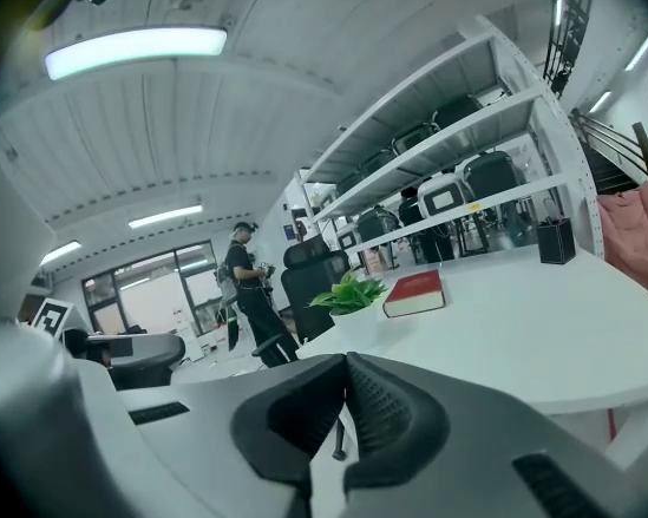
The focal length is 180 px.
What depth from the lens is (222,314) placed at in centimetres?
421.3

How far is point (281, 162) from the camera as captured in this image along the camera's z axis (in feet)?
9.870

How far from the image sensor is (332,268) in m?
1.159

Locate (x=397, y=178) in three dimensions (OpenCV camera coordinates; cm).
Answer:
(58.8, -66.7, 132.1)

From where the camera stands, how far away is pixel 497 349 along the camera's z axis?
0.189 metres

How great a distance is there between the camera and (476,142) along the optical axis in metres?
0.854

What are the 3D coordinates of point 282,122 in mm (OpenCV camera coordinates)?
(-596, -1841, 2080)

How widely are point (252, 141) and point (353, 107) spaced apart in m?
1.500

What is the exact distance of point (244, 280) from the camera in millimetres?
1811

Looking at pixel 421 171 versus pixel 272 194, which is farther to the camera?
pixel 272 194

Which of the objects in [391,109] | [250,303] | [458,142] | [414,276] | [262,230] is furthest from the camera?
[262,230]

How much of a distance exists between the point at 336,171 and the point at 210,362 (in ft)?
14.244

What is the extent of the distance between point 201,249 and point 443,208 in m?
5.331

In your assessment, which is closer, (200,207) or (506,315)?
(506,315)

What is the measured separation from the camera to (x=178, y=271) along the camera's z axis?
4046 mm

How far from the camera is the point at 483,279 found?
0.460 metres

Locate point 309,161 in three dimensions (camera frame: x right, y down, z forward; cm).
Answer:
(-30.3, -189.7, 324.1)

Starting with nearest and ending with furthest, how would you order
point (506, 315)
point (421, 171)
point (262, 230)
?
1. point (506, 315)
2. point (421, 171)
3. point (262, 230)

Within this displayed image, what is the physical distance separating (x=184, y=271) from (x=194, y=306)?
0.911 m

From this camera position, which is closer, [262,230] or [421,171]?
[421,171]

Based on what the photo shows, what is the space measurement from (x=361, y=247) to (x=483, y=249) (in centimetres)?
253.7

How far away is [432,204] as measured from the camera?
1.018m

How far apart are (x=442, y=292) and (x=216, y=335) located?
5.118 meters
